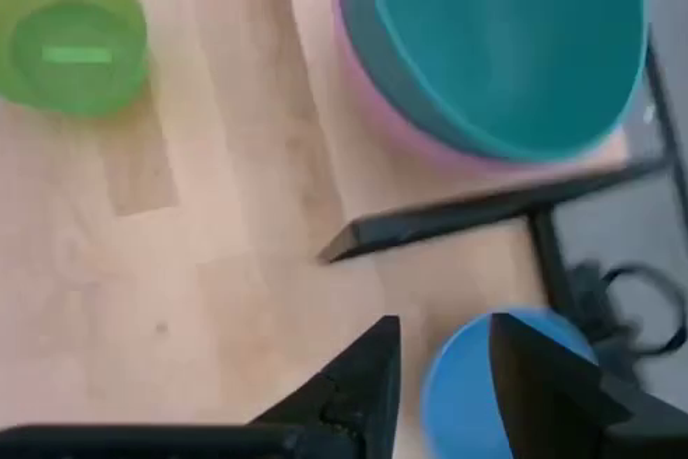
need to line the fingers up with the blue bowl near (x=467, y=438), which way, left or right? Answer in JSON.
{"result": "right"}
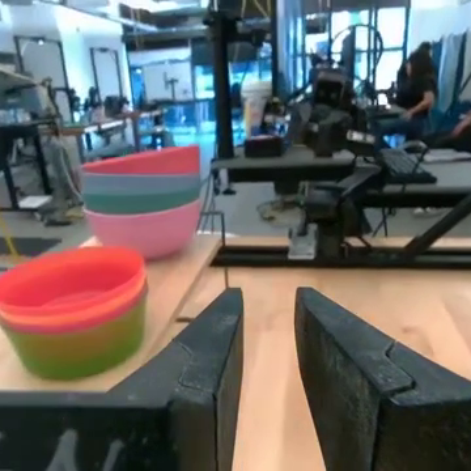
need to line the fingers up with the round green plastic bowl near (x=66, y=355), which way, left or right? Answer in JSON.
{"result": "left"}
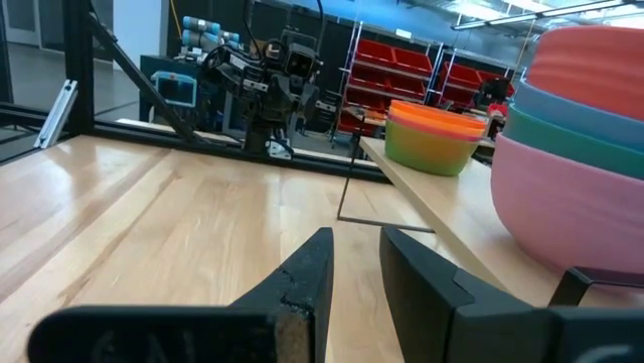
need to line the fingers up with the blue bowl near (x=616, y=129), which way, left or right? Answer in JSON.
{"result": "right"}
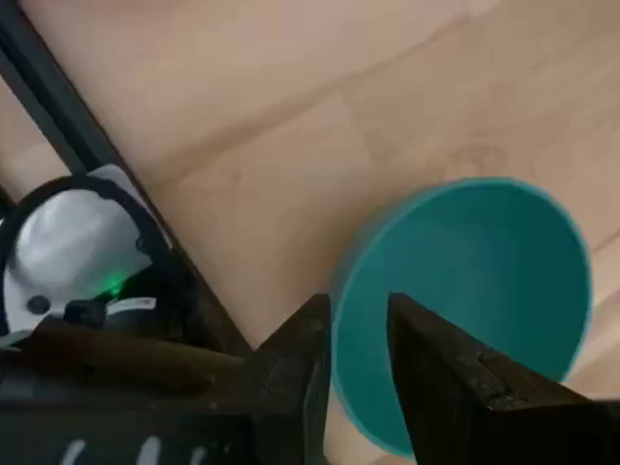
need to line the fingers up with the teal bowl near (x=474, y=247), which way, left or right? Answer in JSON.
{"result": "right"}
